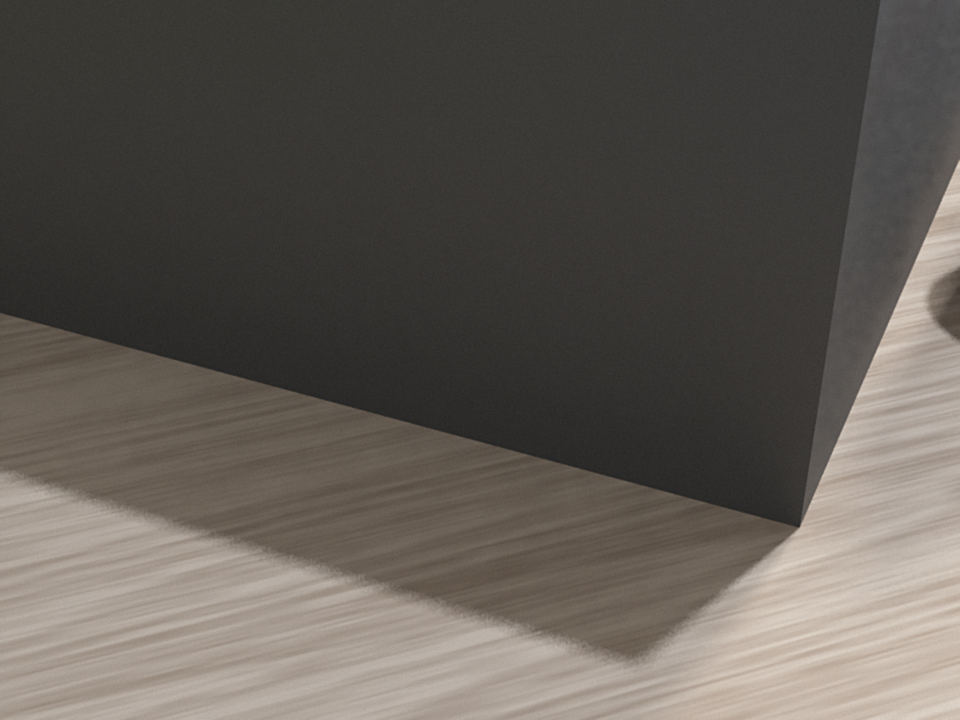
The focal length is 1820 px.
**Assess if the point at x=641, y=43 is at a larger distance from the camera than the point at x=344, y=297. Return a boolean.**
False

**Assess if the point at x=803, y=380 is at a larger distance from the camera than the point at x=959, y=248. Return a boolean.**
False

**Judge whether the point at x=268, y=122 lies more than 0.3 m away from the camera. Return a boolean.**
True

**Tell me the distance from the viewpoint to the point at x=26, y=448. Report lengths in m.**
Approx. 0.610 m.

